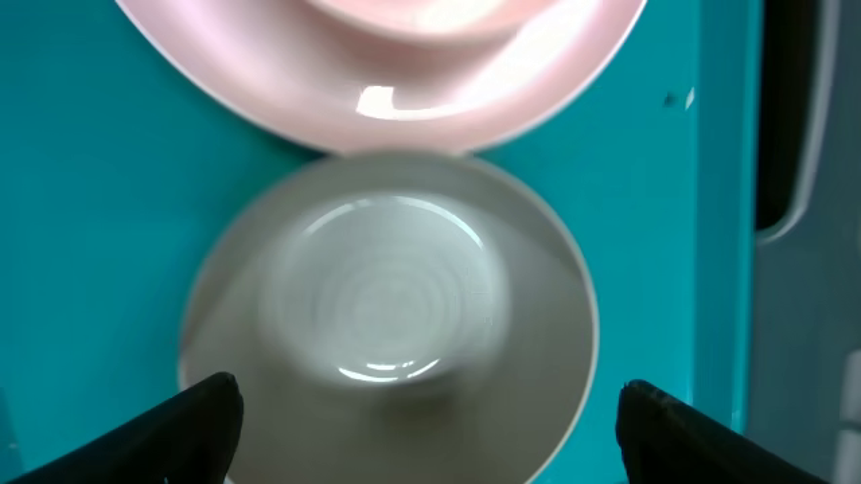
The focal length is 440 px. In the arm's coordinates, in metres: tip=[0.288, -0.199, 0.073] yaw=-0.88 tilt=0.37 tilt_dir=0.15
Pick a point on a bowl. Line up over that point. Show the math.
Bowl: at (393, 311)
Where the gripper would land: (390, 304)
Error right in the picture: about 0.002 m
Error up in the picture: about -0.003 m
Picture right, in the arm's axes = (cos(yaw), sin(yaw)) = (cos(-0.88), sin(-0.88)) = (0.637, -0.771)
Picture up, in the arm's axes = (-sin(yaw), cos(yaw)) = (0.771, 0.637)
Move = error right * picture right + error up * picture up = 0.002 * (0.637, -0.771) + (-0.003) * (0.771, 0.637) = (-0.001, -0.003) m
Goal = tip + move = (0.288, -0.199) + (-0.001, -0.003) = (0.287, -0.202) m
Length of the move = sqrt((-0.001)^2 + (-0.003)^2) = 0.003 m
Lined up before moving (within 0.02 m)? 0.003 < 0.02, so yes
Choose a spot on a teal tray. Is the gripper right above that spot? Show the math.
Teal tray: at (136, 166)
Where the gripper would land: (390, 304)
Error right in the picture: about -0.086 m
Error up in the picture: about 0.052 m
Picture right, in the arm's axes = (cos(yaw), sin(yaw)) = (cos(-0.88), sin(-0.88)) = (0.637, -0.771)
Picture up, in the arm's axes = (-sin(yaw), cos(yaw)) = (0.771, 0.637)
Move = error right * picture right + error up * picture up = -0.086 * (0.637, -0.771) + 0.052 * (0.771, 0.637) = (-0.015, 0.099) m
Goal = tip + move = (0.288, -0.199) + (-0.015, 0.099) = (0.273, -0.100) m
Length of the move = sqrt((-0.015)^2 + 0.099^2) = 0.100 m
Lined up (within 0.02 m)? 0.100 >= 0.02, so no
